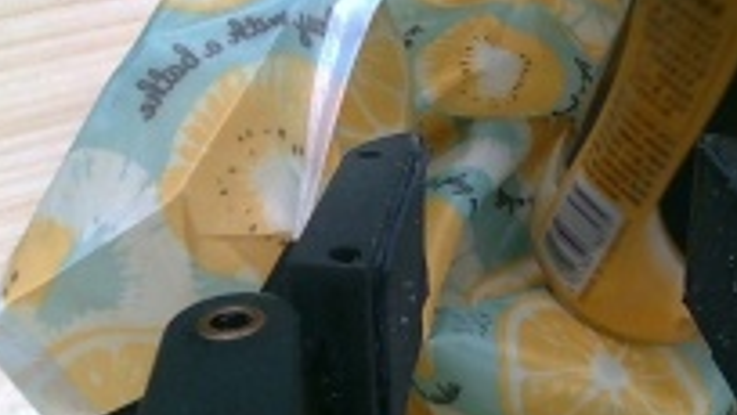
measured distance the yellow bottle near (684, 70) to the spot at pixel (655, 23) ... 12 millimetres
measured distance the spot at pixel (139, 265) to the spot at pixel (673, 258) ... 98 millimetres
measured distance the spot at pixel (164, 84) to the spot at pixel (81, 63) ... 163 millimetres
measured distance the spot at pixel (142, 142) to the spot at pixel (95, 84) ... 155 millimetres
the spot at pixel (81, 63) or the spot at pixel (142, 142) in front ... the spot at pixel (142, 142)
